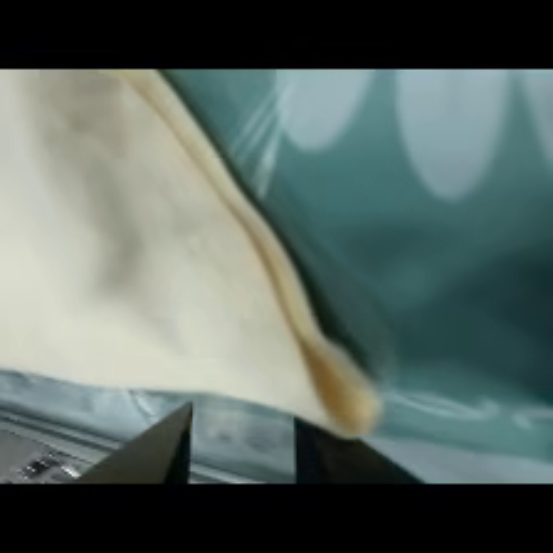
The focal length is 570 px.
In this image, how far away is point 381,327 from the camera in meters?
0.13

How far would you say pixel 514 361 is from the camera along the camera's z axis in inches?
4.59

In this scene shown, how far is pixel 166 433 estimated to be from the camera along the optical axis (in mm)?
163

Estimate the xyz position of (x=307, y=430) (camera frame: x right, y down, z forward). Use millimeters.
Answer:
(21, 38, 173)

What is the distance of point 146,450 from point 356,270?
74 mm

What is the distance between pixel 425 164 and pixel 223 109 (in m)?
0.04

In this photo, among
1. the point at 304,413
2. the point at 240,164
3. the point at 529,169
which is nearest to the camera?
the point at 529,169

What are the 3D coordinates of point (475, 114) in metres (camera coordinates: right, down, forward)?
(0.033, -0.027, 0.080)

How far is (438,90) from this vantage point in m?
0.08

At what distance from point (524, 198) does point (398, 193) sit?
0.02 metres

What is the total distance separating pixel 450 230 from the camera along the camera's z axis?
0.316 ft

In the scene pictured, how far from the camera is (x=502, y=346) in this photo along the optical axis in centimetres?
11.4

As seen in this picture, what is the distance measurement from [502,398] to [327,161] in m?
0.07

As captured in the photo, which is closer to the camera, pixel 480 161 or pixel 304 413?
pixel 480 161

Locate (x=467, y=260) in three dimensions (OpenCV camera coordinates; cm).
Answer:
(4.0, -0.8, 10.0)

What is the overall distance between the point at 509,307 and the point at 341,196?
37 mm

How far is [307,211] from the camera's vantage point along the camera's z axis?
4.27 inches

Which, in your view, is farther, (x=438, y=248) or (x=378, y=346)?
(x=378, y=346)

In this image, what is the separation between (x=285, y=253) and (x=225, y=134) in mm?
29

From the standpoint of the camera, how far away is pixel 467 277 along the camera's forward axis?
103 mm

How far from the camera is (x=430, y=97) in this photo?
81 millimetres

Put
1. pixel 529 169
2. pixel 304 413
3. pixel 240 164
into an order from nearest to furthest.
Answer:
pixel 529 169 < pixel 240 164 < pixel 304 413

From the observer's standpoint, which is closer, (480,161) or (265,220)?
(480,161)
